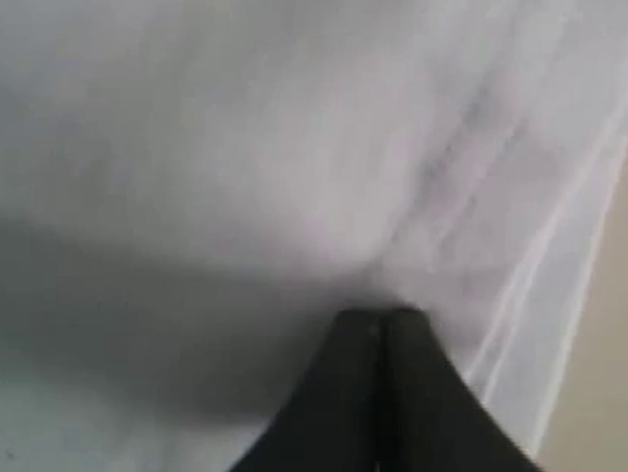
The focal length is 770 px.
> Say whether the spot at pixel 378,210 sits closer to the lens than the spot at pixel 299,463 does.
no
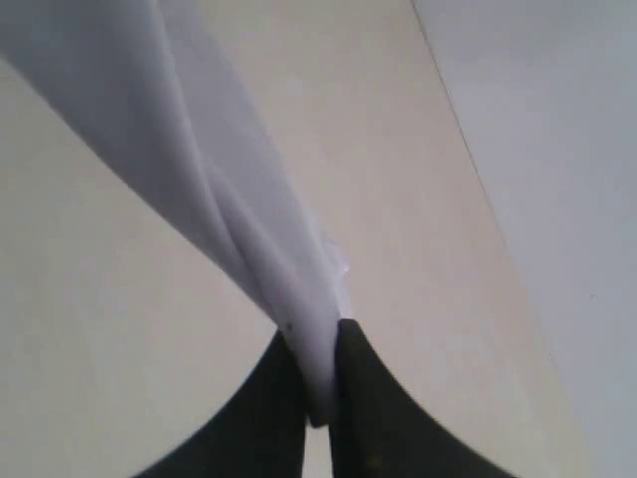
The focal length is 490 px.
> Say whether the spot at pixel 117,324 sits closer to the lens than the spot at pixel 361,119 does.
yes
